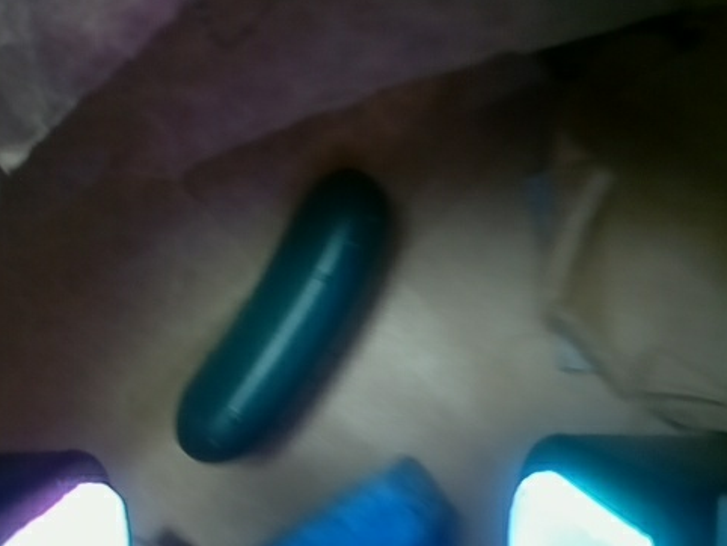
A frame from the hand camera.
(1) Tell me the distance between the surface at <407, 267> and the pickle seen at <284, 314>. Answer in a sentence.
Solution: The vector from the surface at <407, 267> to the pickle seen at <284, 314> has a length of 0.033 m.
(2) Not the pixel distance, the real one: how far is the surface at <656, 248> from the surface at <201, 391>? Answer in a sentence.
Solution: As the crow flies, the surface at <656, 248> to the surface at <201, 391> is 0.106 m.
(3) i need the depth for the pickle seen at <284, 314>
Answer in a sentence.
Solution: Along the camera's viewing axis, the pickle seen at <284, 314> is 0.109 m out.
(4) Figure out whether the surface at <201, 391> or the surface at <496, 109> is nearer the camera. Answer in a sentence.
Solution: Of the surface at <496, 109> and the surface at <201, 391>, nearest the camera position is the surface at <201, 391>.
(5) How much is the distance from the surface at <496, 109> to the surface at <546, 89>? Answer in a sentence.
Solution: The vector from the surface at <496, 109> to the surface at <546, 89> has a length of 0.012 m.
